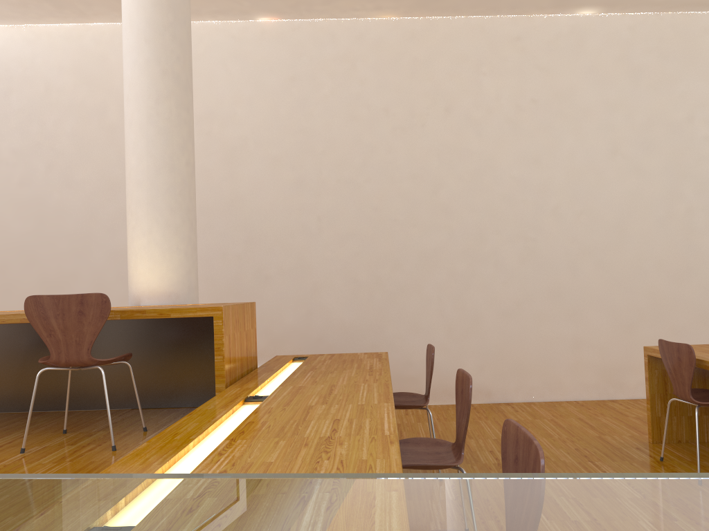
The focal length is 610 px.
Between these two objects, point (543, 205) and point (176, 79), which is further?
point (543, 205)

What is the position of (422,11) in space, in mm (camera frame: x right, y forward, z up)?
(590, 5367, 2224)

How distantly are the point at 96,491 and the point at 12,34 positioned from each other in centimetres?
597

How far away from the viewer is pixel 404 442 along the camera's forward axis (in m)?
2.55

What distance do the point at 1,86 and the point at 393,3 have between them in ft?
11.9

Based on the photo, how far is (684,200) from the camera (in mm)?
5324

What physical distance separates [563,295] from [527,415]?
1.17 meters

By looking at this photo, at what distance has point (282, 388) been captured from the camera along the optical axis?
2767 millimetres

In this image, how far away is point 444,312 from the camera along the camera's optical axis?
5.38m

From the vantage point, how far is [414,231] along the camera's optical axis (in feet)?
17.8

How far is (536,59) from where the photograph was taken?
17.8 ft

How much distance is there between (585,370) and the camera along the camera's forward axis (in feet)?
17.4

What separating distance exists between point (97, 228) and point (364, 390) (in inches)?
151

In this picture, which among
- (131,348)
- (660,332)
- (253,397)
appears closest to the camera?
(253,397)

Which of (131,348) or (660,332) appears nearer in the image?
(131,348)

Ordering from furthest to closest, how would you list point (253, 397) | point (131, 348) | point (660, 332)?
point (660, 332) → point (131, 348) → point (253, 397)

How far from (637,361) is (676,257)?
0.96 metres

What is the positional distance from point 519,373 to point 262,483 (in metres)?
4.74

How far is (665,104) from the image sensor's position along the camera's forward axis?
17.6 ft

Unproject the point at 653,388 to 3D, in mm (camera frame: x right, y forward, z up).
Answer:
(1877, 3857, -776)

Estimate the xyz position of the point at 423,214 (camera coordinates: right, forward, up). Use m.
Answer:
(0.61, 5.41, 0.45)

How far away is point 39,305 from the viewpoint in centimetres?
271
